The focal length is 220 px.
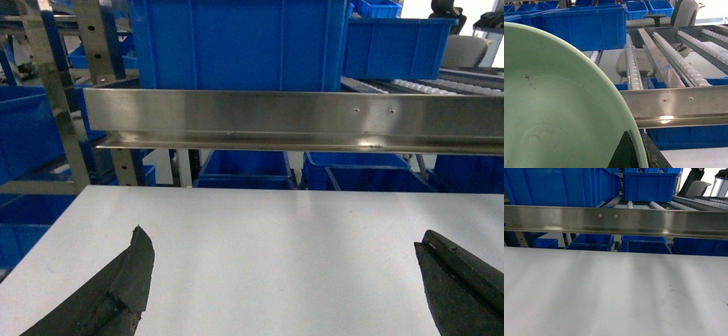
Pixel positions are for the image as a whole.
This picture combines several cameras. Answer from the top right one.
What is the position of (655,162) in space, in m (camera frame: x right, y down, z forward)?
(0.014, 0.027, 0.075)

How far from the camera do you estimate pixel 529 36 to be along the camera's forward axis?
0.07m

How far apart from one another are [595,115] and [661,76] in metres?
0.54

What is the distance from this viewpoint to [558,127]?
11.8 centimetres

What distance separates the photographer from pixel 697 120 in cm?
52.6

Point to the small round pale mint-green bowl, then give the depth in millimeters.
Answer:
(527, 128), 122 millimeters

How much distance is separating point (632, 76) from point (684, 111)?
0.646 ft

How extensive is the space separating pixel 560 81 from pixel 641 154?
5.3 centimetres

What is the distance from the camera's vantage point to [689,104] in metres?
0.51

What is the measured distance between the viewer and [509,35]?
3.04 inches

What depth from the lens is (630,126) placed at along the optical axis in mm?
80

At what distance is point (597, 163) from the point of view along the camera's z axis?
106 mm

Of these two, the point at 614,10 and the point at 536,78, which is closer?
the point at 536,78

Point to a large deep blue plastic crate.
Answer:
[583,26]

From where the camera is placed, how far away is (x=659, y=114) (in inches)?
20.56

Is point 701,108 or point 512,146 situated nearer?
point 512,146

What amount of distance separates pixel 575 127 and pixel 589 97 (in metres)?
0.03

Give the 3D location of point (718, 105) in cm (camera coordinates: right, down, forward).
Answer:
(23.7, 4.9, 50.9)

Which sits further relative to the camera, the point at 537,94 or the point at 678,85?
the point at 678,85
